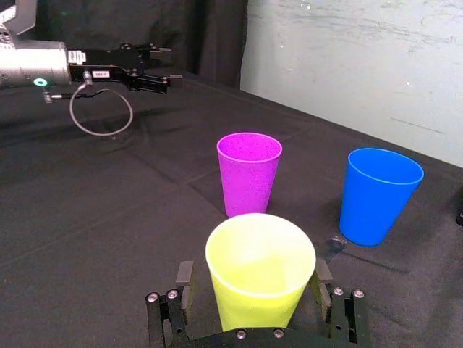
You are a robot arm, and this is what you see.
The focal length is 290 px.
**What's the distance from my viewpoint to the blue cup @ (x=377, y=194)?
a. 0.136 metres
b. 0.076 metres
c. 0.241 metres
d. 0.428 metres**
c

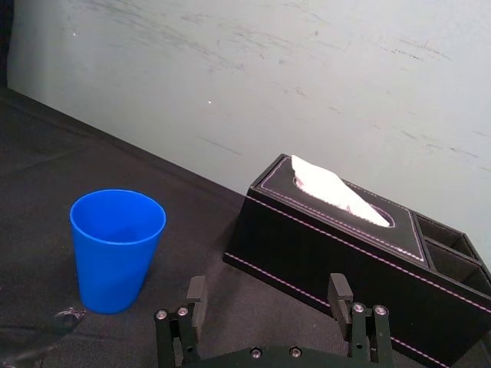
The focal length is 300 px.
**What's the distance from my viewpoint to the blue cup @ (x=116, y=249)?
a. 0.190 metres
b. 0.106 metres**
a

